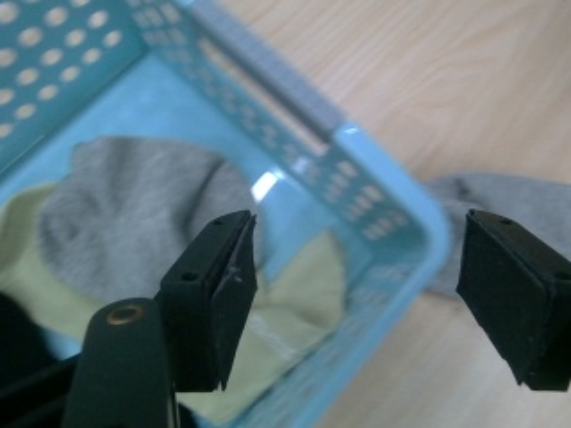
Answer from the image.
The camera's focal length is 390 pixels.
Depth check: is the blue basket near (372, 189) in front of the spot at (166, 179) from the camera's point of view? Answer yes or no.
yes
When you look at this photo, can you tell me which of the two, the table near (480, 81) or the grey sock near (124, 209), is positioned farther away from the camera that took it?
It would be the table.
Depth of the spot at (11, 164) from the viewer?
It's roughly 0.233m from the lens.
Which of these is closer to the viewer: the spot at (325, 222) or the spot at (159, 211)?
Pretty sure it's the spot at (159, 211).
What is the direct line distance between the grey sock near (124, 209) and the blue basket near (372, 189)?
I get 0.116m.
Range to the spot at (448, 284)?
That's 0.217m.
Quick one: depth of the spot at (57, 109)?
The spot at (57, 109) sits about 0.232m away.
